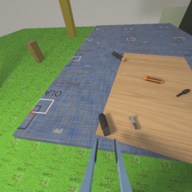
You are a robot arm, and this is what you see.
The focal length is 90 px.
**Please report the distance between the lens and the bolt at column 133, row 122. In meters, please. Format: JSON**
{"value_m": 0.210}

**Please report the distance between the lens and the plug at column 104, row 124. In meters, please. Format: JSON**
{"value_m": 0.206}

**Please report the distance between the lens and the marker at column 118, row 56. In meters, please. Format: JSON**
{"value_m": 0.432}

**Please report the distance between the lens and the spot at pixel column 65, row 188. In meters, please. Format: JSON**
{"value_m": 0.634}

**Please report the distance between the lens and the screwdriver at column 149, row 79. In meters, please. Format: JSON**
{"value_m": 0.304}

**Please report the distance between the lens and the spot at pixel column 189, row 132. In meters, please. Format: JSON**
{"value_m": 0.190}

